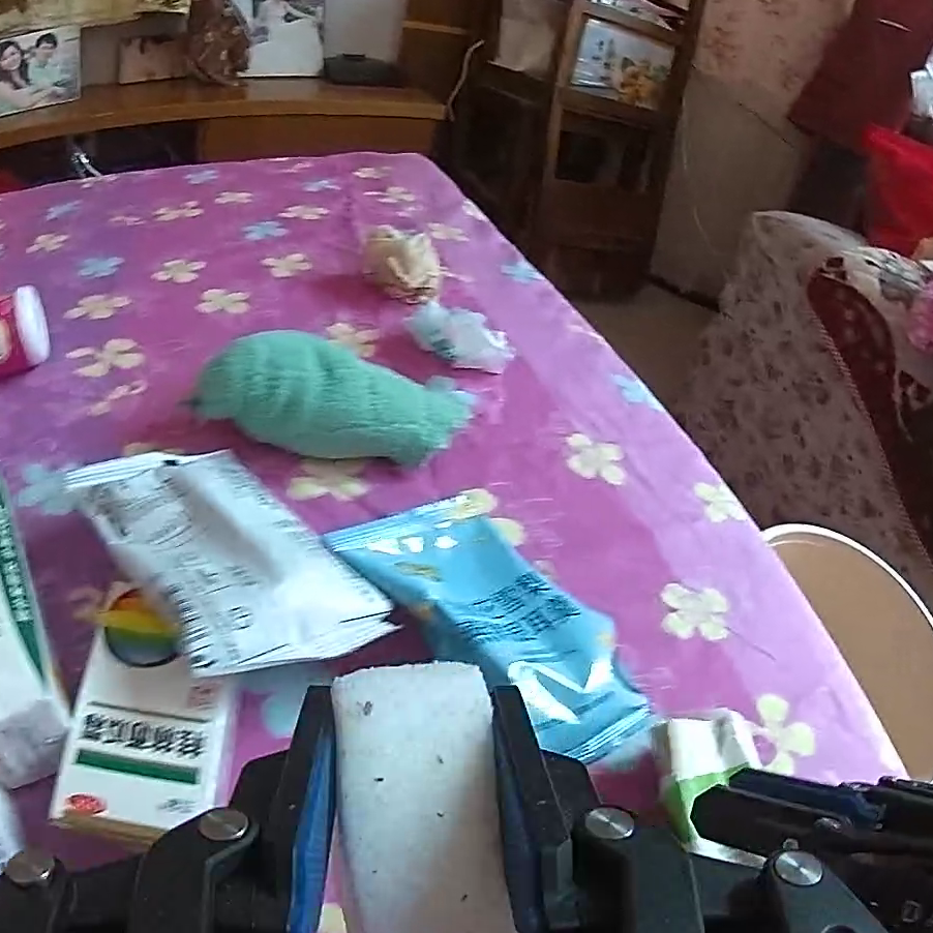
Question: Relative to the white foam block located at (423, 826), which way is the white foil wrapper in the photo: right or left?
Answer: left

Question: Does the green rolled towel located at (335, 397) have a width larger than 3cm? True or false?
Answer: true

Question: Measured from the camera, is the white foil wrapper closer or farther than the white foam block located at (423, 826)?
Answer: farther

Question: which way does the white foil wrapper move in the image to get to the white foam block located at (423, 826), up or down?
Answer: down

Question: Assuming the green rolled towel located at (335, 397) stays put, should the white foil wrapper be carried down or up in the picture to reach it?
Answer: up

Question: Suppose the white foam block located at (423, 826) doesn't move. Would the green rolled towel located at (335, 397) have to travel farther from the camera or closer to the camera to reach it?
Answer: closer

